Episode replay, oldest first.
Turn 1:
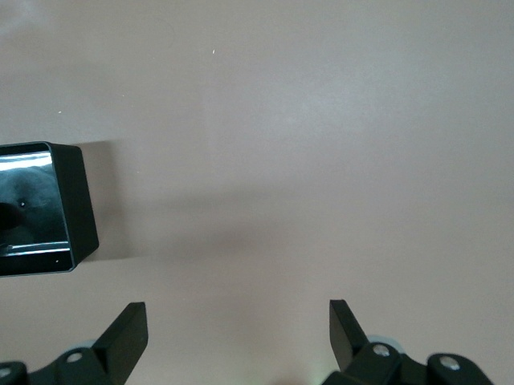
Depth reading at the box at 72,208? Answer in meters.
0.576 m
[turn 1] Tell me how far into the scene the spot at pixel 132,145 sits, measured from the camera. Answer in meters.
0.630 m
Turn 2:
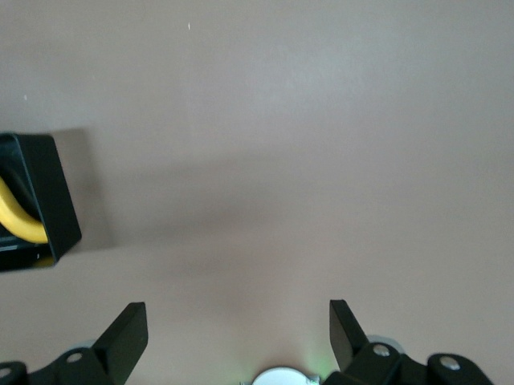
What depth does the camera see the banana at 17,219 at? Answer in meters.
0.574 m
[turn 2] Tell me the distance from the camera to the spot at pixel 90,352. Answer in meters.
0.107 m
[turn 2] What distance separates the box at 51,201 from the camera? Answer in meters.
0.553 m
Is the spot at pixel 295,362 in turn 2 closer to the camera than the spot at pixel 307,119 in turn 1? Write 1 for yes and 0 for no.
0
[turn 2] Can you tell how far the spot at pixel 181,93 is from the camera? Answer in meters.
0.571 m
